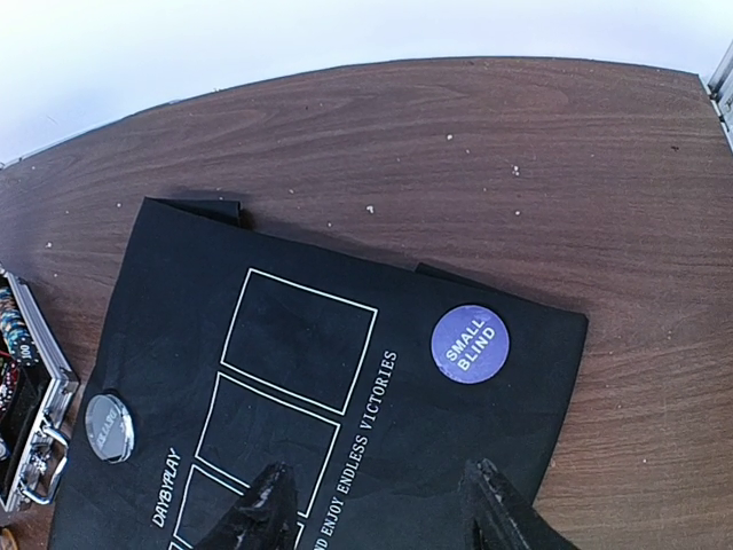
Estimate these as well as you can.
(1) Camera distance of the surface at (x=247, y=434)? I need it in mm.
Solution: 242
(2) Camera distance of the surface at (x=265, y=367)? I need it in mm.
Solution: 250
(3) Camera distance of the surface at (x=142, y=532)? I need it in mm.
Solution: 234
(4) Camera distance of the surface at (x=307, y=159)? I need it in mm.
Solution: 309
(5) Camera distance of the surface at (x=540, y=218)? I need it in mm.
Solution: 251
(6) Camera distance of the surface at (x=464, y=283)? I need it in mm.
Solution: 246
